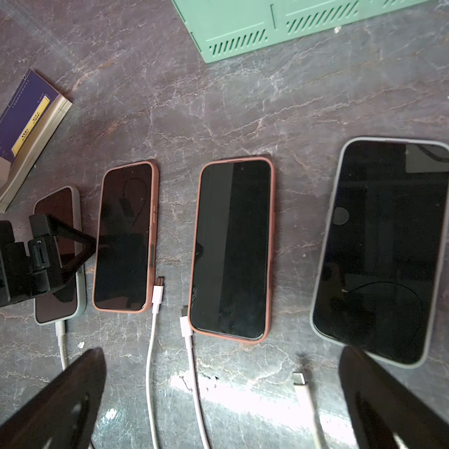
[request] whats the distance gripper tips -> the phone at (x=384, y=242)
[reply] 15.7 centimeters
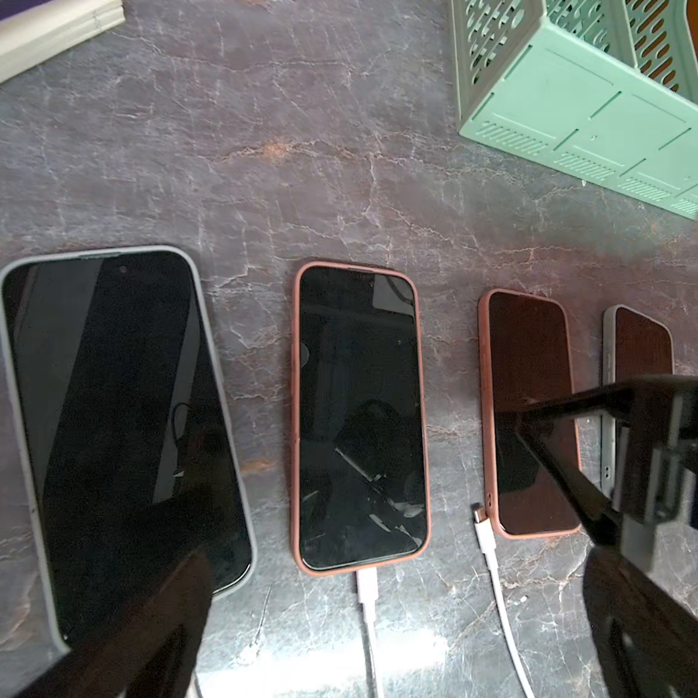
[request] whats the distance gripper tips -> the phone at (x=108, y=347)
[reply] 15.4 centimeters
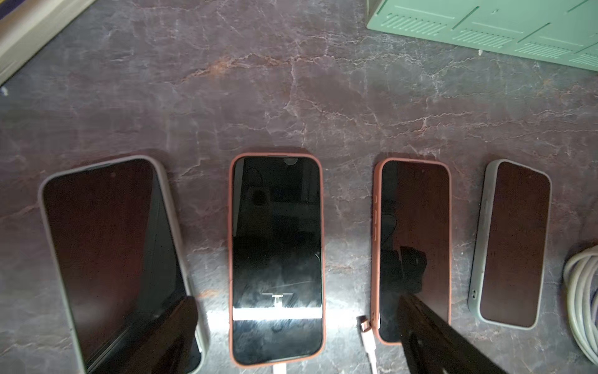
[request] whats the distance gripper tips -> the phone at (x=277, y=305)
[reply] 7.9 centimeters
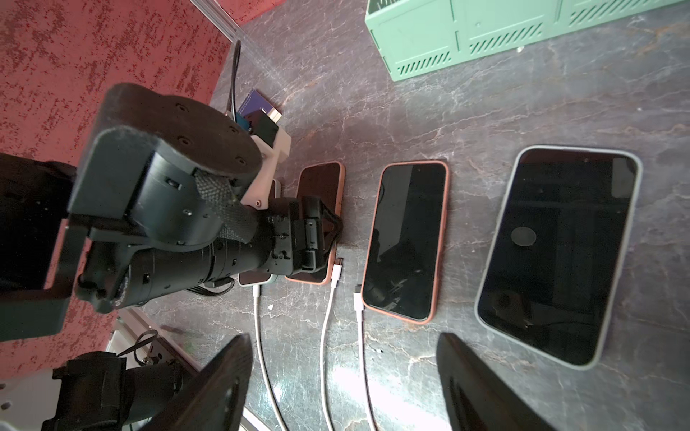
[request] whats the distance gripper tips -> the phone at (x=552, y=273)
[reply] 18.1 centimeters
